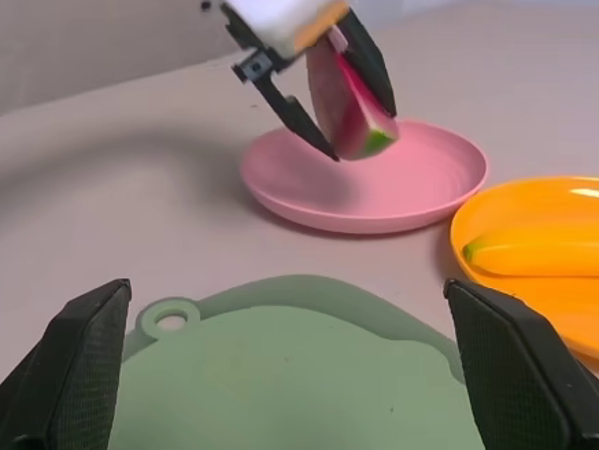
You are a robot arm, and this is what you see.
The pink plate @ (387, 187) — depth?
It's about 18 in away.
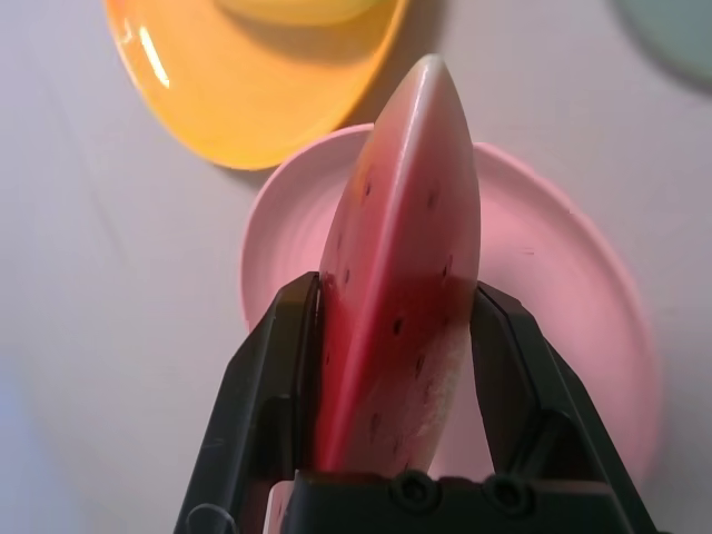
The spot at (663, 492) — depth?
It's about 7 in away.
